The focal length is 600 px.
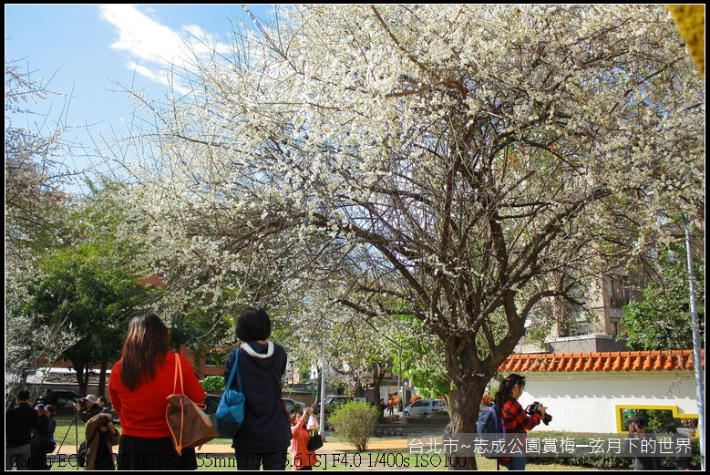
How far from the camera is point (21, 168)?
8.72m

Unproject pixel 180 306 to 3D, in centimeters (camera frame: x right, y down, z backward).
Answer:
(-261, 103, -901)

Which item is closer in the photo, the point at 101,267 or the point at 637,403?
the point at 637,403

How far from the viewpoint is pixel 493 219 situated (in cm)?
795

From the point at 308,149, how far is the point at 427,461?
23.0 feet

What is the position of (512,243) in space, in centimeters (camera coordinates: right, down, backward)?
(236, 10, -903)

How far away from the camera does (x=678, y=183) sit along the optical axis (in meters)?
6.70

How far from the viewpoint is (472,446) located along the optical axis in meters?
8.64

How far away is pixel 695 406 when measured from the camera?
13.5 metres

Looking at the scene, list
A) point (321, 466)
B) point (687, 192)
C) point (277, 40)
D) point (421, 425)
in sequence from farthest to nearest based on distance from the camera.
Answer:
point (421, 425) → point (321, 466) → point (277, 40) → point (687, 192)

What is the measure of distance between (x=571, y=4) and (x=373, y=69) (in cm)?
236

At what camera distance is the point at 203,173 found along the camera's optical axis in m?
8.34

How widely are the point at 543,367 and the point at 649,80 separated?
9599 mm

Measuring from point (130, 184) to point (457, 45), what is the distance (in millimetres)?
5369

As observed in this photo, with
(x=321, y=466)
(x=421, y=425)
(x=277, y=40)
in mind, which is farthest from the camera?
(x=421, y=425)

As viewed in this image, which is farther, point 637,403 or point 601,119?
point 637,403

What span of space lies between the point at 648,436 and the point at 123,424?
10.9m

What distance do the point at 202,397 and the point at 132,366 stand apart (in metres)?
0.47

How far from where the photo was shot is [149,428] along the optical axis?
3.65 m

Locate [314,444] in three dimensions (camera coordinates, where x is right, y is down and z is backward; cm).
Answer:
(-63, 326, -952)

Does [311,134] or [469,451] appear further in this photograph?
[469,451]

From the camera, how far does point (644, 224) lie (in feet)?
24.5

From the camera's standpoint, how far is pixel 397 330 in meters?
11.5
